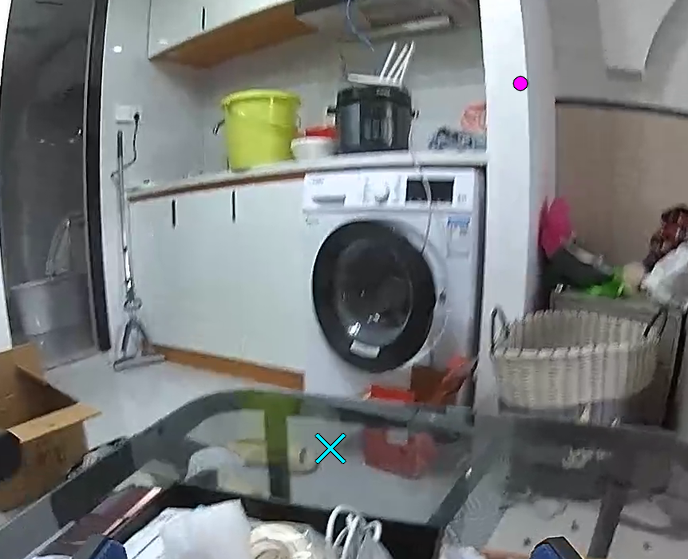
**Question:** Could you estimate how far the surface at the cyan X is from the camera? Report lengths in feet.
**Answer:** 2.0

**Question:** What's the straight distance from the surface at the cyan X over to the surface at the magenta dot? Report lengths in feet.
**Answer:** 3.9

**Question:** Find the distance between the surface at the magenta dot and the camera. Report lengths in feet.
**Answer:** 4.2

